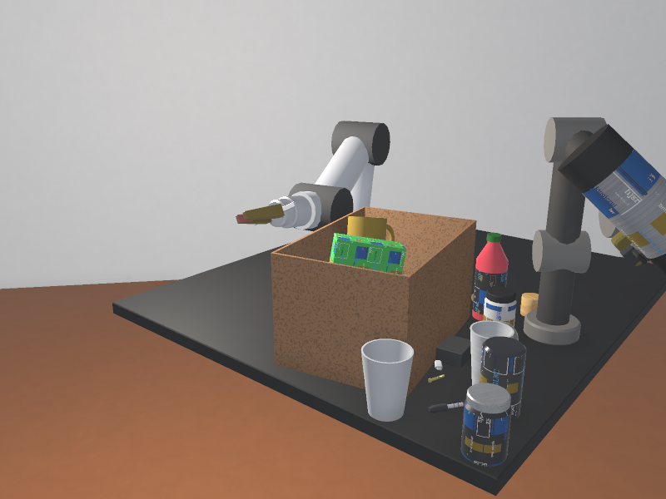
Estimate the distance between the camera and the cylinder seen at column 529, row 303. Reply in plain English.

The cylinder seen at column 529, row 303 sits about 131.6 centimeters away.

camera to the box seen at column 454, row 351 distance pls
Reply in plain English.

Estimated at 111.5 centimeters.

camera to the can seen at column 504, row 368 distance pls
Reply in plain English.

Around 91.4 centimeters.

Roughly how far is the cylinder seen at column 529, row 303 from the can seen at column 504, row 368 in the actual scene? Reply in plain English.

That's roughly 43.9 centimeters.

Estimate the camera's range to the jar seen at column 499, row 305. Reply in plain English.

Somewhere near 118.6 centimeters.

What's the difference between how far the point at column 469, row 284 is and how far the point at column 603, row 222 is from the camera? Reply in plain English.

Close to 35.2 centimeters.

